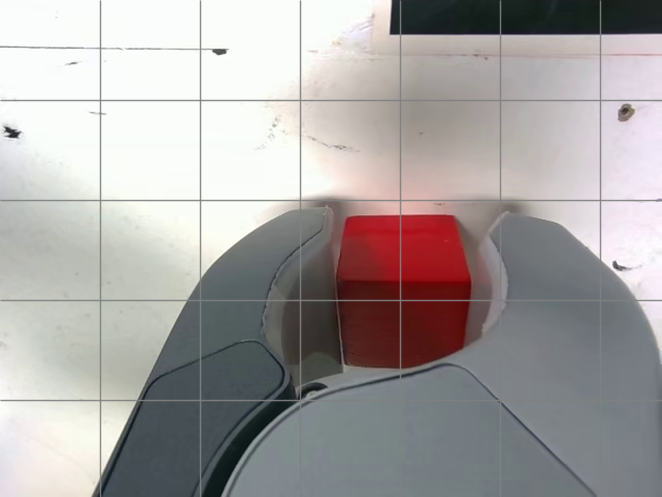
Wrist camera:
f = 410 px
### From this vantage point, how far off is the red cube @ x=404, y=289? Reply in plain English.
About 4.7 inches.

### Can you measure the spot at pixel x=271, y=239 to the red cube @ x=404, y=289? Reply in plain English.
I'd say 1.7 inches.

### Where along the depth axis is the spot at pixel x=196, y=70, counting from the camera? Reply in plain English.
Roughly 5.1 inches from the viewpoint.

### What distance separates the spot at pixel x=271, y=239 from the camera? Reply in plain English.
Maybe 4.3 inches.

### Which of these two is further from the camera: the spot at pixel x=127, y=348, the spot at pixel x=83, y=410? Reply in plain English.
The spot at pixel x=83, y=410 sits farther back.

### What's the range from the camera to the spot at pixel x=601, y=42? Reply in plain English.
The camera is 4.4 inches from the spot at pixel x=601, y=42.

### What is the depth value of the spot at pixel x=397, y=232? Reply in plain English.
Depth: 5.5 inches.

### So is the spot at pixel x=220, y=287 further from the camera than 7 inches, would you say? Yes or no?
No

